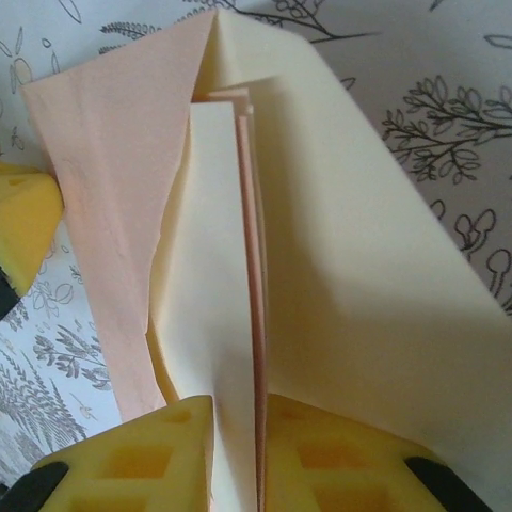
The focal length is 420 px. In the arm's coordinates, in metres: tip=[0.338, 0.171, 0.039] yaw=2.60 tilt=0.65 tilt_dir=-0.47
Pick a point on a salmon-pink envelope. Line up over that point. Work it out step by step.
Salmon-pink envelope: at (388, 336)
Spot straight below the gripper: (238, 410)
Error right in the image ~ 0.027 m
Error up in the image ~ 0.025 m
Image right, in the arm's axes = (cos(yaw), sin(yaw)) = (cos(2.60), sin(2.60)) = (-0.857, 0.516)
Image up, in the arm's axes = (-sin(yaw), cos(yaw)) = (-0.516, -0.857)
Move = error right * image right + error up * image up = 0.027 * (-0.857, 0.516) + 0.025 * (-0.516, -0.857) = (-0.036, -0.007) m
Goal = tip + move = (0.338, 0.171) + (-0.036, -0.007) = (0.302, 0.164) m
Distance to move = sqrt((-0.036)**2 + (-0.007)**2) = 0.037 m
Lined up before moving (within 0.02 m)? 0.037 >= 0.02, so no
